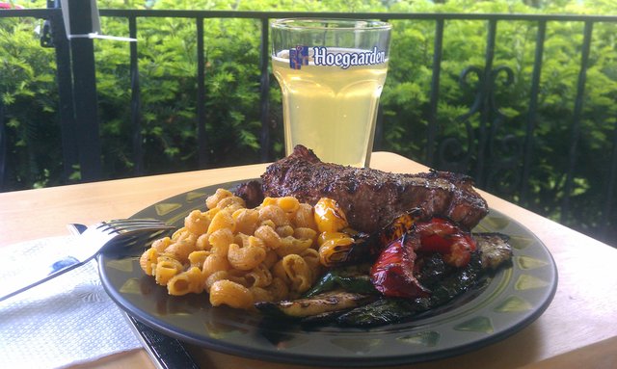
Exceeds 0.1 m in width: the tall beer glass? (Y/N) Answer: N
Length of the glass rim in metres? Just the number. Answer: 0.095
